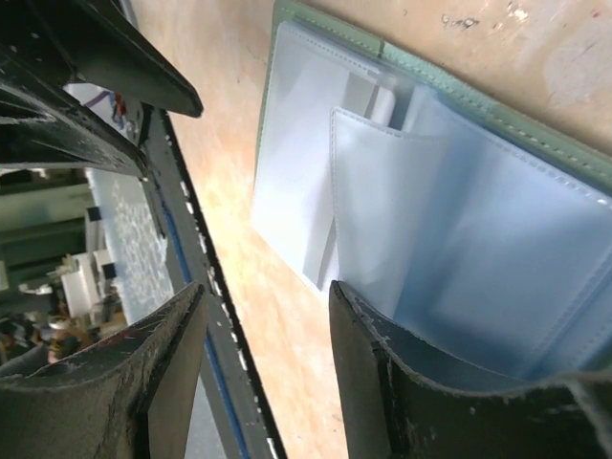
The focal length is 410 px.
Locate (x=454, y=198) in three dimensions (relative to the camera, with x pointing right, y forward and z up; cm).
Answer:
(3.8, 10.8, 0.8)

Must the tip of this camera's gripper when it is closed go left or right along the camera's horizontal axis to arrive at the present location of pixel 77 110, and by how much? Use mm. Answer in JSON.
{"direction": "left", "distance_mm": 63}

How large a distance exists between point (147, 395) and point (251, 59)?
167mm

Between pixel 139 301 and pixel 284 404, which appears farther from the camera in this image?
pixel 139 301

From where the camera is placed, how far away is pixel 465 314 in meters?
0.11

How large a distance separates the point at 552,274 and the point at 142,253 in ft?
1.59

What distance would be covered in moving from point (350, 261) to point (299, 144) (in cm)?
5.3

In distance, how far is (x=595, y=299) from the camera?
0.08 m

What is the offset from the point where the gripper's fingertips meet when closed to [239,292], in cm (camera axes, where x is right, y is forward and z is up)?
(-3.1, 12.8, -2.1)

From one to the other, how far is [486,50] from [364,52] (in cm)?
4.1

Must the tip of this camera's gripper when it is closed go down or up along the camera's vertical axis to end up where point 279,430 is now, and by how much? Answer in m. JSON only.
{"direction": "down", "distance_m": 0.111}

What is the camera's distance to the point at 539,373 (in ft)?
0.32

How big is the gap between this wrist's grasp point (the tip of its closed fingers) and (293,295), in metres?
0.07

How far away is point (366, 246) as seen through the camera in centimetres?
12.4

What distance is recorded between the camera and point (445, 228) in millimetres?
113

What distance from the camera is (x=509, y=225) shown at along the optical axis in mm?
96

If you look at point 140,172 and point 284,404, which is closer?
point 140,172

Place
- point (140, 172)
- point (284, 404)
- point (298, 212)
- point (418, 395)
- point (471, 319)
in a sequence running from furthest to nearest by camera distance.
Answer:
1. point (284, 404)
2. point (298, 212)
3. point (140, 172)
4. point (471, 319)
5. point (418, 395)

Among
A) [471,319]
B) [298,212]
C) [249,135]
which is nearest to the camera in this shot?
[471,319]

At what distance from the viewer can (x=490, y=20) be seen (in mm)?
101

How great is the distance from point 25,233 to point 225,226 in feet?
19.93

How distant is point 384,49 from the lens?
0.420 ft

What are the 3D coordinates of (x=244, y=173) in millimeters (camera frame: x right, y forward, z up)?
(-35, 233, 32)

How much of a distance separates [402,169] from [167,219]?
1.005ft

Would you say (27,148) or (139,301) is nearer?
(27,148)

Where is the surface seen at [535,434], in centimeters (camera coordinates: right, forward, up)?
(2.2, 4.0, -1.9)

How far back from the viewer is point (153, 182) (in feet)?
1.27
